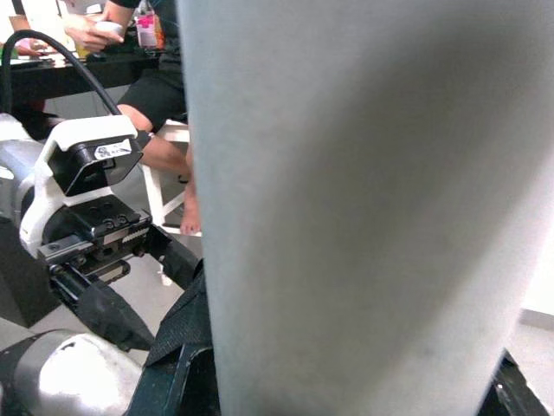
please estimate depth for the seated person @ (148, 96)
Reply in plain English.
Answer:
Looking through the camera, the seated person @ (148, 96) is about 0.963 meters away.
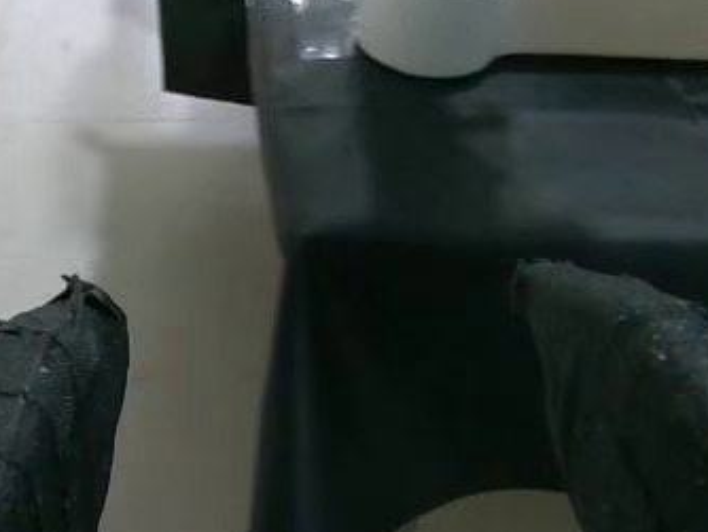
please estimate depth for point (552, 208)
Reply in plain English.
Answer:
Looking through the camera, point (552, 208) is about 0.254 meters away.
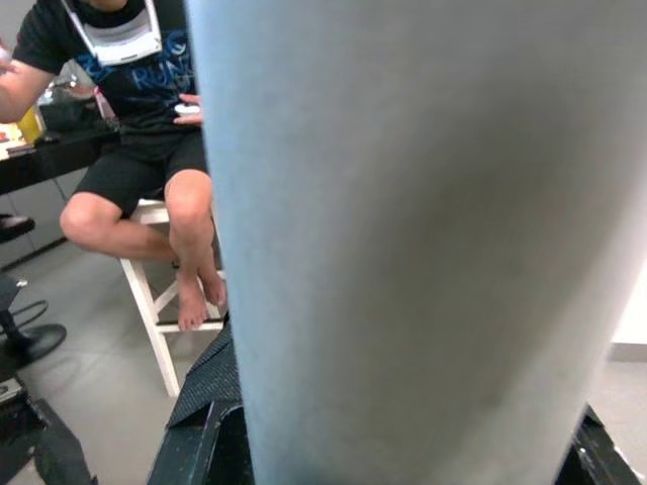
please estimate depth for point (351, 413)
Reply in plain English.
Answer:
Looking through the camera, point (351, 413) is about 0.053 meters away.
